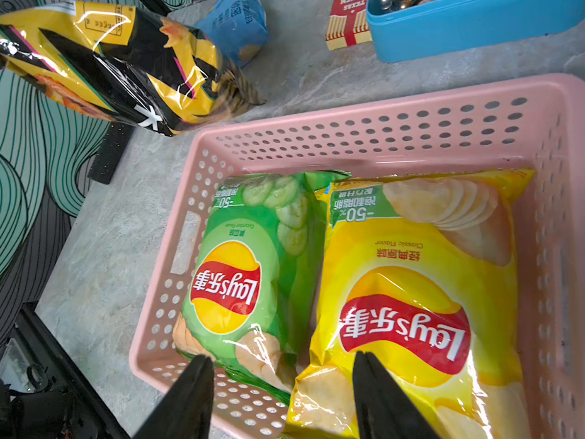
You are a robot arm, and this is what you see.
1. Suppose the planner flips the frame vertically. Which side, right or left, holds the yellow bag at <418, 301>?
Right.
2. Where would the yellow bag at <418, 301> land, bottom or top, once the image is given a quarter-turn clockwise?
Bottom.
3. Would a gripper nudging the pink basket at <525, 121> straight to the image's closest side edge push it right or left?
Right.
